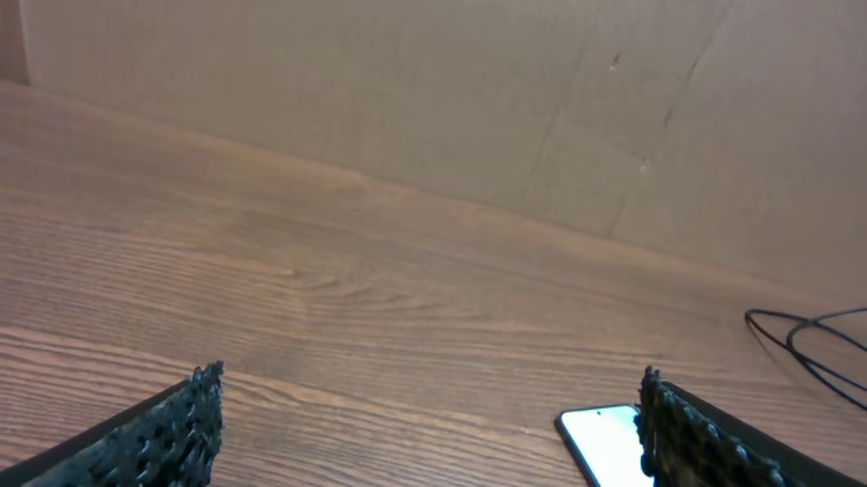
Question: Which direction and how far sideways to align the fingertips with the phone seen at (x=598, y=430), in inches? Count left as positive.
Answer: -4.7

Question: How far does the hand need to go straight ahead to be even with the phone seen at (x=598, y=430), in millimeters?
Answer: 156

